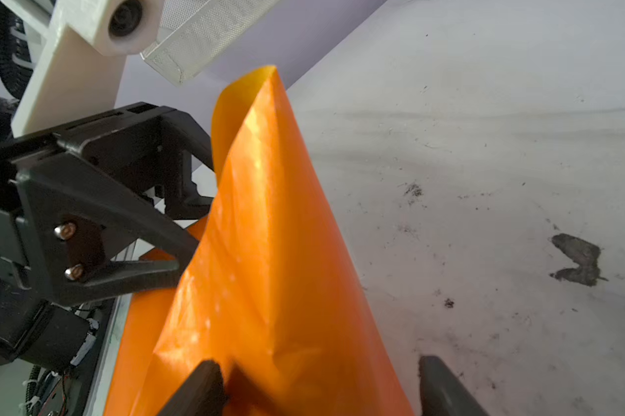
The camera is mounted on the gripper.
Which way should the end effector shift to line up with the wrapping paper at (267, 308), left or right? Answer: left
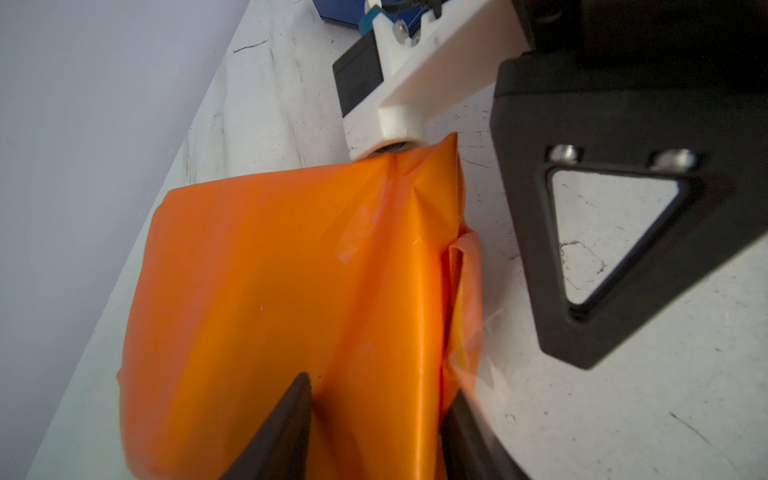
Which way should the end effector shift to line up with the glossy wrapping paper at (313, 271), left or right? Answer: left
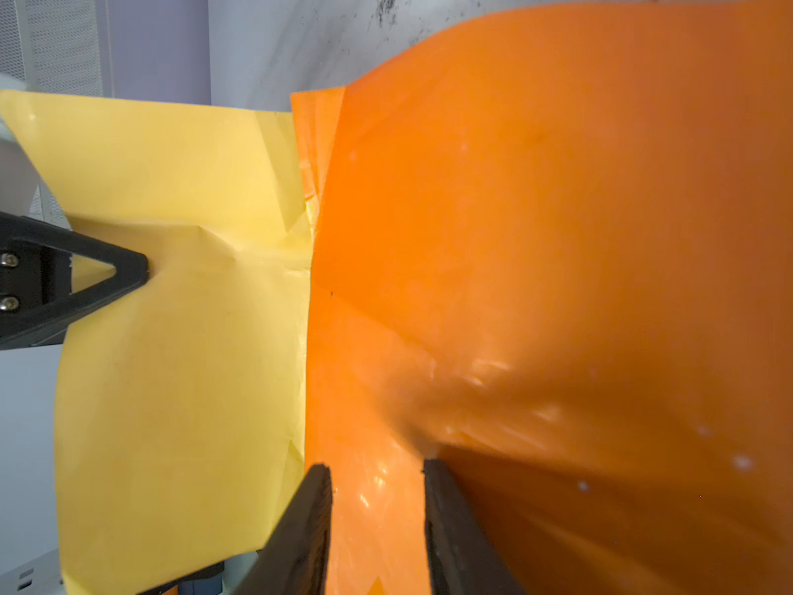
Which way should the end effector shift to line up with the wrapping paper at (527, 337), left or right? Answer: right
